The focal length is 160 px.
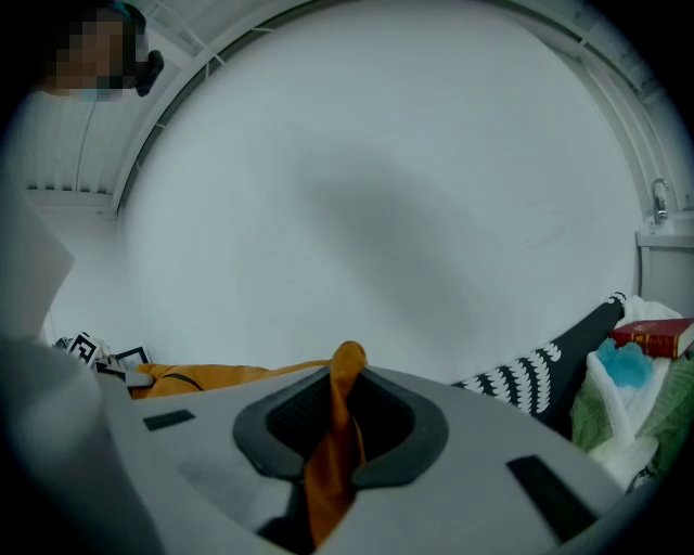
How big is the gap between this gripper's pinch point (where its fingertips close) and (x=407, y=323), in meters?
0.283

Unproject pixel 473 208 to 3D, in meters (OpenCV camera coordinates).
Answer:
(0.270, -0.154, 0.286)

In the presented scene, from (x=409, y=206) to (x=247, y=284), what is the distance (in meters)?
0.486

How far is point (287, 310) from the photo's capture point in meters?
0.426

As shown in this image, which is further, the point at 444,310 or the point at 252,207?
the point at 252,207

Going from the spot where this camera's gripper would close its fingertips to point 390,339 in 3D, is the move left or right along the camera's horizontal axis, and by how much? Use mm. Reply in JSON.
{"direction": "right", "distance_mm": 107}

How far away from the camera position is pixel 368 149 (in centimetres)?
32.4

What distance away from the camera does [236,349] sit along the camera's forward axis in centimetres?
49.6

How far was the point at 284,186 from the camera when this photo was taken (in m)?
0.389

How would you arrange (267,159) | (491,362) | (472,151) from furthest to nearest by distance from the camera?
1. (267,159)
2. (491,362)
3. (472,151)

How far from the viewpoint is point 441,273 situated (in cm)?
32.0

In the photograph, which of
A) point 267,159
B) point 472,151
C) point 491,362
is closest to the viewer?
point 472,151

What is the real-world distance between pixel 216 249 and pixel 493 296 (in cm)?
81.4

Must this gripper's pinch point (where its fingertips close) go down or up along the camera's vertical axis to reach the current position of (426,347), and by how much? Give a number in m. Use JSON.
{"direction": "down", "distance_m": 0.103}

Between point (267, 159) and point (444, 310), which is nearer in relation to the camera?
point (444, 310)

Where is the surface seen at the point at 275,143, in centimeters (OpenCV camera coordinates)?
(-21.4, -40.7, 38.1)

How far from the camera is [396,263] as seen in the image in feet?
1.123

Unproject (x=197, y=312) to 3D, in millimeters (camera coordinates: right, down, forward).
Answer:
(-623, 136, 533)

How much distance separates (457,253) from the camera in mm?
307

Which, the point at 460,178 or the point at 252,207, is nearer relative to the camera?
the point at 460,178

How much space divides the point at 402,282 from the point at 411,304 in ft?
0.170

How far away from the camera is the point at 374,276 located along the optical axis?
1.171 feet

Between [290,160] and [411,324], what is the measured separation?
0.522 metres

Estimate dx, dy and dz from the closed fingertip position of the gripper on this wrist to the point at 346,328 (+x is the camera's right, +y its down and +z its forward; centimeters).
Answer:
(0.3, 6.6, 28.0)

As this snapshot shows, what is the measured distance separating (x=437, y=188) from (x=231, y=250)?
596 mm

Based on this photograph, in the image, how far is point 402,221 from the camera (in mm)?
329

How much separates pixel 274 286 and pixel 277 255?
3.41 inches
